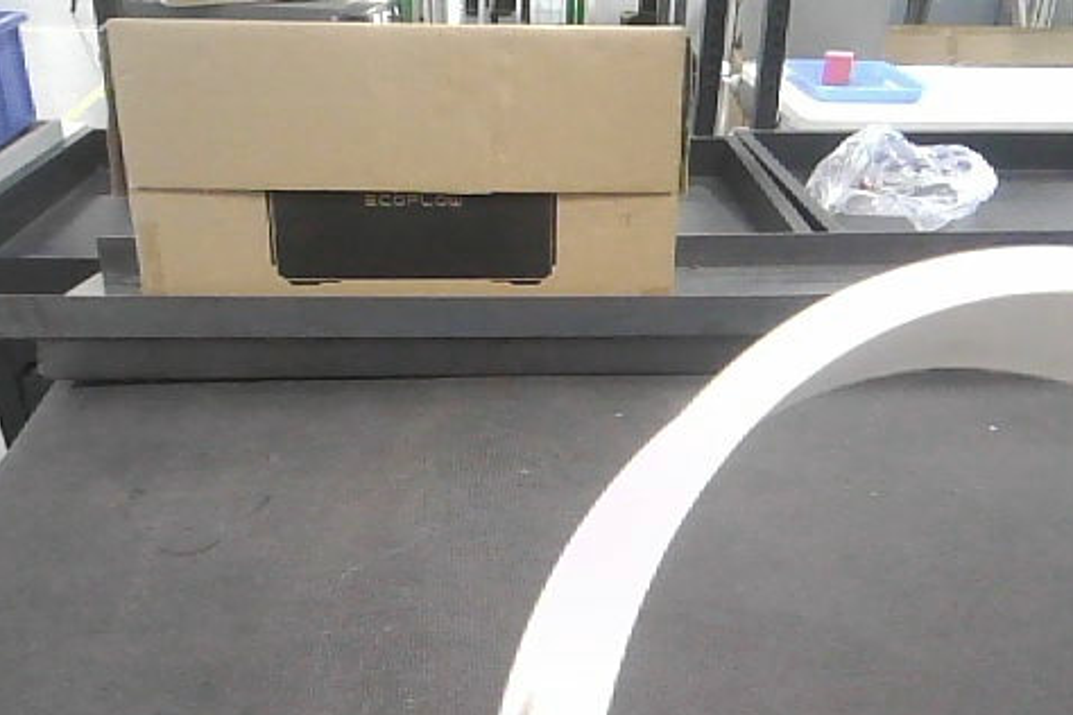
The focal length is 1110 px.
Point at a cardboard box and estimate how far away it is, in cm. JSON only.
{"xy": [395, 102], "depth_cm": 91.5}
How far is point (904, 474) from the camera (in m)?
0.839
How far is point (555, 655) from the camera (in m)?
0.107
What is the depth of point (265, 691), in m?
0.614
